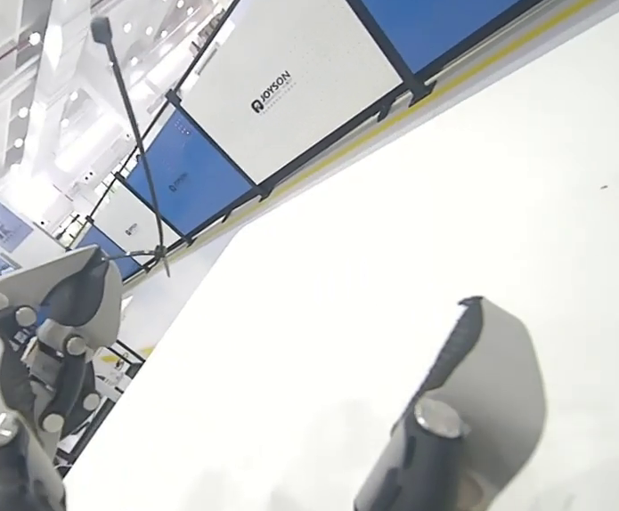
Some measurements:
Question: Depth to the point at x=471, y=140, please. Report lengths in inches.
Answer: ~15.9 inches

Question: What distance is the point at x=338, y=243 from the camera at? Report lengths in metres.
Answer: ~0.435 metres

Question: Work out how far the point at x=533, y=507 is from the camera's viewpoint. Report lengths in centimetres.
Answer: ~16.3 centimetres

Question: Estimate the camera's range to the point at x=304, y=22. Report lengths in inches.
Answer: ~91.7 inches

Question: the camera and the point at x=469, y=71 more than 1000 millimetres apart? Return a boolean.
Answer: true

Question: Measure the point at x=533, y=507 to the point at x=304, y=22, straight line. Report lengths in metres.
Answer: ~2.531 metres

